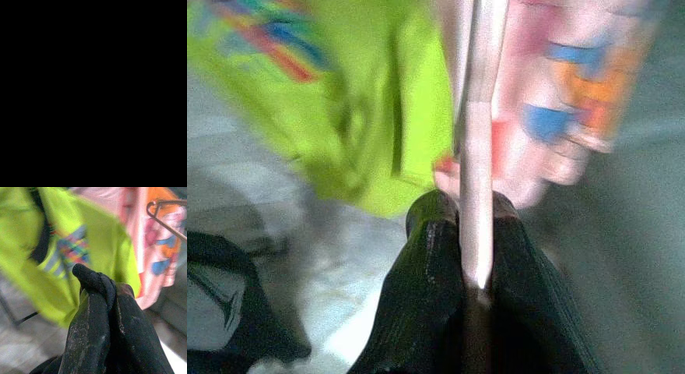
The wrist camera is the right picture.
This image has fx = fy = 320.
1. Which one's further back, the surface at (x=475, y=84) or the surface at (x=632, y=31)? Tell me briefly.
The surface at (x=632, y=31).
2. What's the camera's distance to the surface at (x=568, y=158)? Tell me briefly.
41.4 cm or so.
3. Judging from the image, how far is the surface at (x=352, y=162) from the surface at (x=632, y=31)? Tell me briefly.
Somewhere around 36.6 cm.
